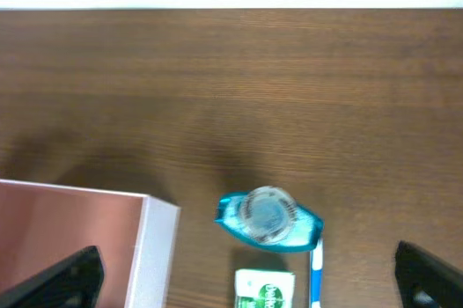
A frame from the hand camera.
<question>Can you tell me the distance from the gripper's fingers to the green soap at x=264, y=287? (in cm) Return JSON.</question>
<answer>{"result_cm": 21.1}</answer>
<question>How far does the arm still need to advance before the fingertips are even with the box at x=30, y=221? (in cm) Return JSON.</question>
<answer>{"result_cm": 22.1}</answer>
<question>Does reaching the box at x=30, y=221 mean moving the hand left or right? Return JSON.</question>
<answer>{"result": "left"}</answer>
